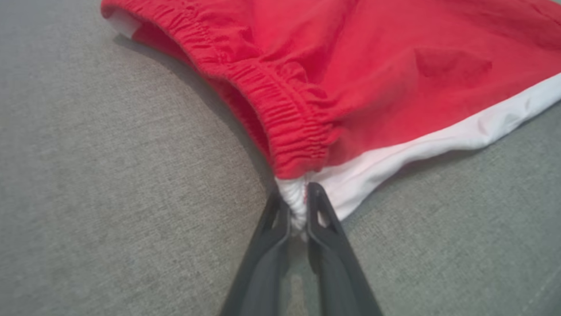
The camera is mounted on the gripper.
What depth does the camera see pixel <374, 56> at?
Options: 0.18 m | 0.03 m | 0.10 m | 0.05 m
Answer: 0.18 m
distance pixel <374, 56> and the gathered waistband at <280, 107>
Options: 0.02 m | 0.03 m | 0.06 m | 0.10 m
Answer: 0.10 m
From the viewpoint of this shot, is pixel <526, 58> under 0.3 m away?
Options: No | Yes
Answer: Yes
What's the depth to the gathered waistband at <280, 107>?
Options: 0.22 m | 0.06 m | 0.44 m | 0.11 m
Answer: 0.11 m
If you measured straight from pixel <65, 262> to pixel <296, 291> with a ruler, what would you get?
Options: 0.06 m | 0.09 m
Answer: 0.09 m
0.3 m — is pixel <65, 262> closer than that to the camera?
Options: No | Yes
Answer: Yes
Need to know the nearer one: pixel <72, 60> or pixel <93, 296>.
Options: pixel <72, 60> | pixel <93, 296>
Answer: pixel <93, 296>
